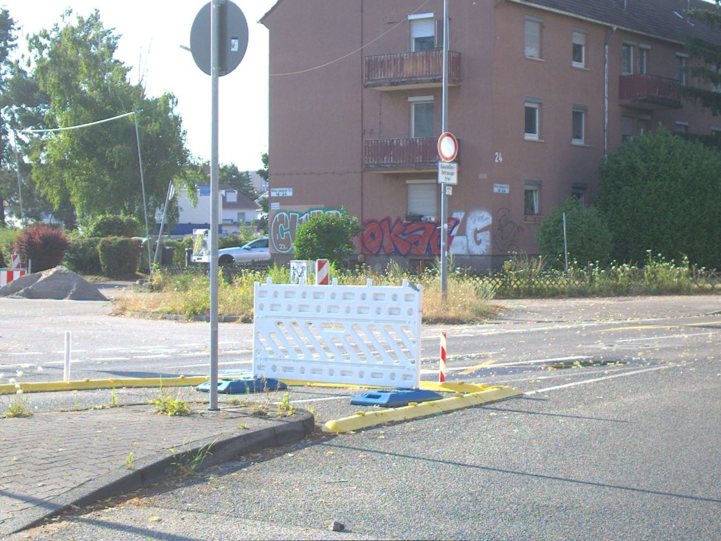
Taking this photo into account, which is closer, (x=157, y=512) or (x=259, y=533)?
(x=259, y=533)

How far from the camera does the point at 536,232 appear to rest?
171ft

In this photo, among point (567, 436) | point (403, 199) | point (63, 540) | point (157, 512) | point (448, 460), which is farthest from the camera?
point (403, 199)

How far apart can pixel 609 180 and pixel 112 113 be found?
2842 centimetres

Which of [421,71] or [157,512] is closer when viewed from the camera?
[157,512]

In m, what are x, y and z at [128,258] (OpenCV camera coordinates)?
(-8.73, -0.44, 57.97)

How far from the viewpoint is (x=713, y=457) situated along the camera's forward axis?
10817 millimetres

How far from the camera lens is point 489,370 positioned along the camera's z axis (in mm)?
18204

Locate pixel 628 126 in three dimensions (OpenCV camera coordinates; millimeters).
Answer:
(9958, -5333, 57423)

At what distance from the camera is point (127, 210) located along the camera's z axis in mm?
74859

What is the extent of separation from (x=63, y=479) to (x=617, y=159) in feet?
150

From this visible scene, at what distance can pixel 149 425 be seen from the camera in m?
11.0

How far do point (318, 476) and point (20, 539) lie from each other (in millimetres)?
2500

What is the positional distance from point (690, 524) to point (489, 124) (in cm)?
4293

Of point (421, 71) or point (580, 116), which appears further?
point (580, 116)

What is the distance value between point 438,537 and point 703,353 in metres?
13.7

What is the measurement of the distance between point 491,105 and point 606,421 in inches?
1507

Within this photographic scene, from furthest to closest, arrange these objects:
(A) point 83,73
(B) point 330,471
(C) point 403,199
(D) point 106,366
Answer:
(A) point 83,73
(C) point 403,199
(D) point 106,366
(B) point 330,471

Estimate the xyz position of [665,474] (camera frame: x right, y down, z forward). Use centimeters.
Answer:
(197, 131, 1001)

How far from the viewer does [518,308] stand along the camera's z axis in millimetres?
32489

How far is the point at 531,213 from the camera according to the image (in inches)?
2033

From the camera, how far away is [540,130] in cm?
5203

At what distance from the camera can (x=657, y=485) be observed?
31.5 ft
